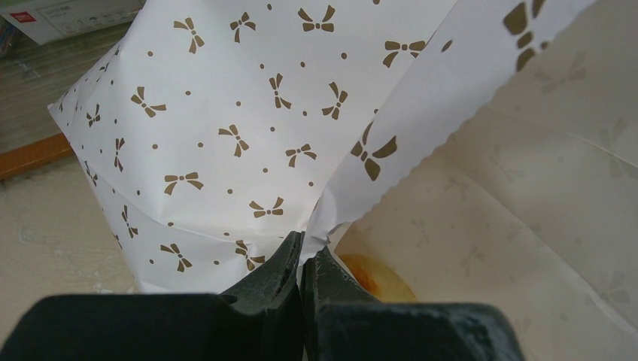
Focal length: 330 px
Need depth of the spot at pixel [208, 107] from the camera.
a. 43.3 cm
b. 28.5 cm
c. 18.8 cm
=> c
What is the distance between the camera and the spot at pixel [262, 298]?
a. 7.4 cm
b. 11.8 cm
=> a
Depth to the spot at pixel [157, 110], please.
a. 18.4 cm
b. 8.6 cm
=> a
